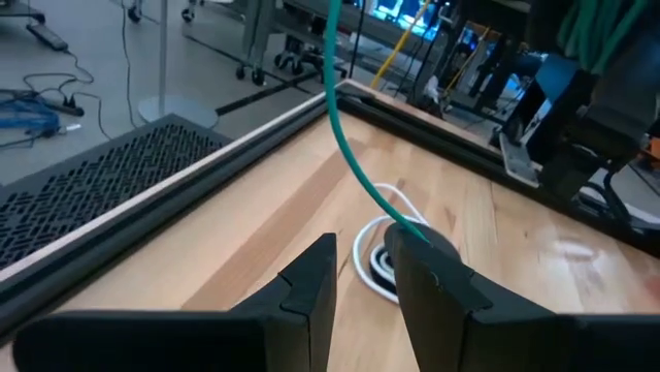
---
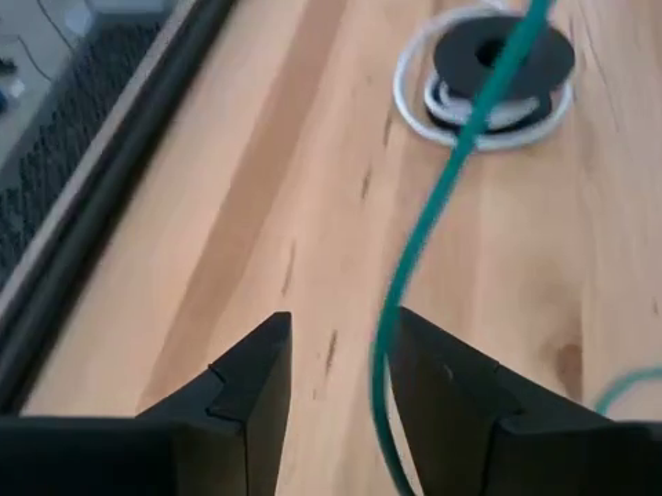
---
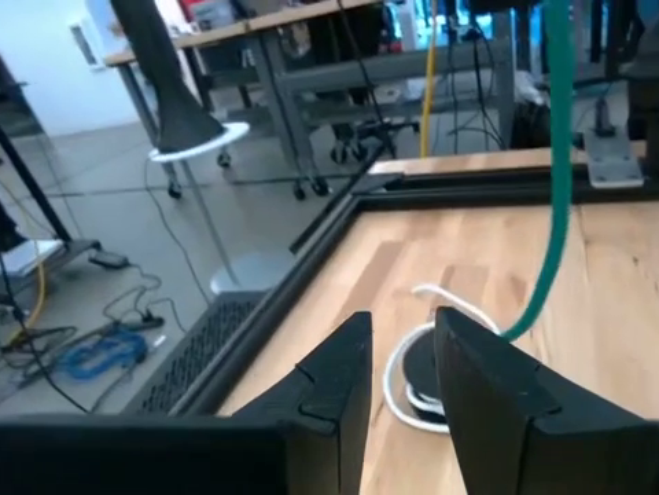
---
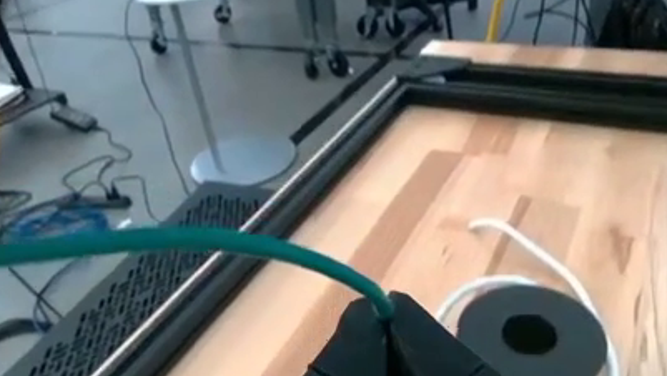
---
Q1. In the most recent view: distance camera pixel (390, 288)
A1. 0.33 meters

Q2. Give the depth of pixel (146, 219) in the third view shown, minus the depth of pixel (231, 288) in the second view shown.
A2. 2.86 meters

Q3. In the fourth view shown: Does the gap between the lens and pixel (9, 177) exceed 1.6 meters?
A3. Yes

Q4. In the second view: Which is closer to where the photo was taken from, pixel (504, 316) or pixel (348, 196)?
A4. Pixel (504, 316)

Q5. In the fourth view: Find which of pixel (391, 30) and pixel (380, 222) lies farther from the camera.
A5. Pixel (391, 30)

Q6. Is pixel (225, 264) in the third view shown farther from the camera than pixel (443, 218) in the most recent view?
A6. Yes

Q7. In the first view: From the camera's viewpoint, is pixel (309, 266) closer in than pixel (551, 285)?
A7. Yes

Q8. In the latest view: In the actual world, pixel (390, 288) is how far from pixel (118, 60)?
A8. 3.23 meters

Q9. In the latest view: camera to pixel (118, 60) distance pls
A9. 3.18 meters

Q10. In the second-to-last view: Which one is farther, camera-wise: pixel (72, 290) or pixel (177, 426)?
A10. Pixel (72, 290)

